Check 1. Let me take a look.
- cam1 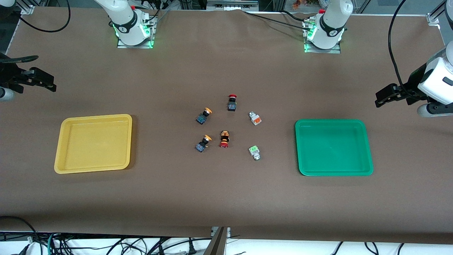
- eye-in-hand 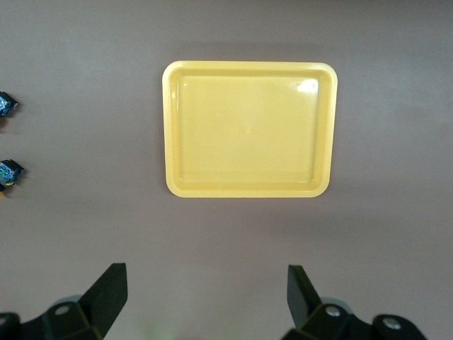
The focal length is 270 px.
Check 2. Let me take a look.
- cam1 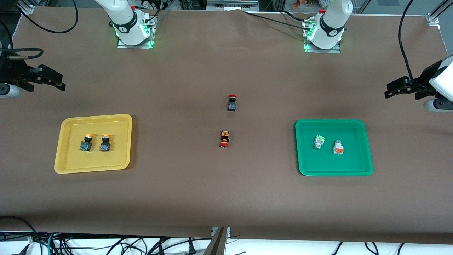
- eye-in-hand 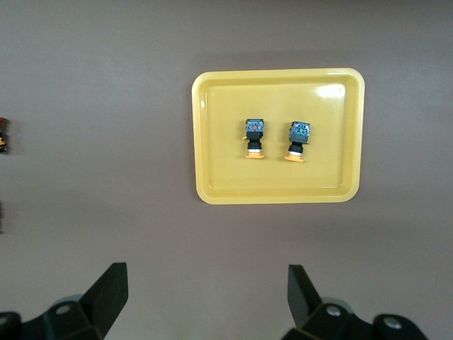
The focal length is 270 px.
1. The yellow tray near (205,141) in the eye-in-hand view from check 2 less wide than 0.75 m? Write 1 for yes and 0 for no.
1
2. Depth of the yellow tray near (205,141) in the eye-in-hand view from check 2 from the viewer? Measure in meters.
0.567
